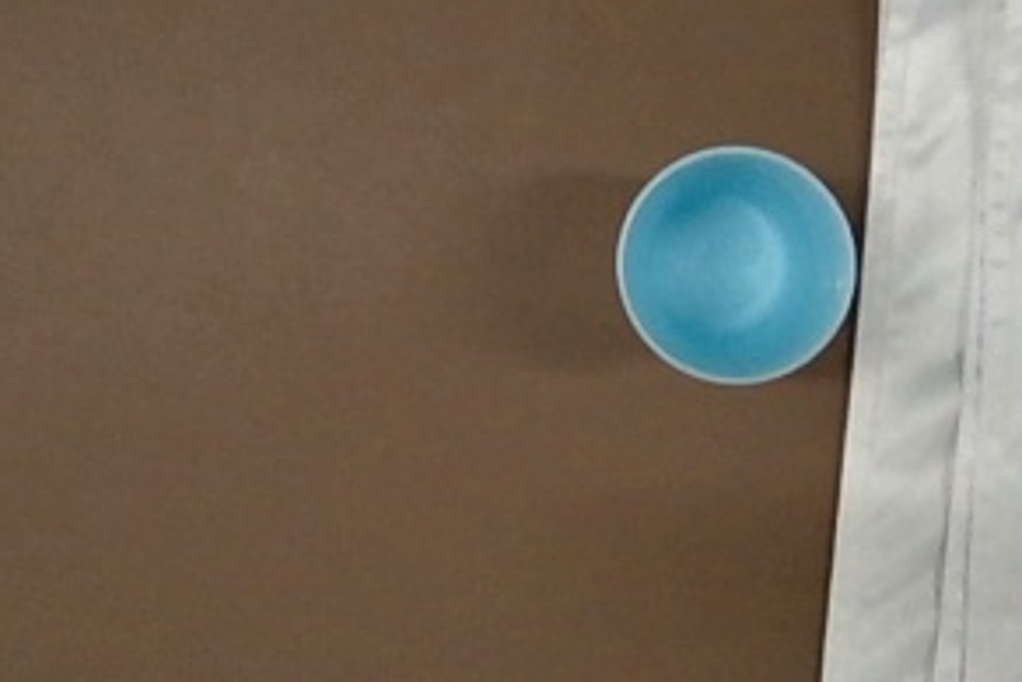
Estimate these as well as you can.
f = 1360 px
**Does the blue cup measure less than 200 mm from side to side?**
Yes.

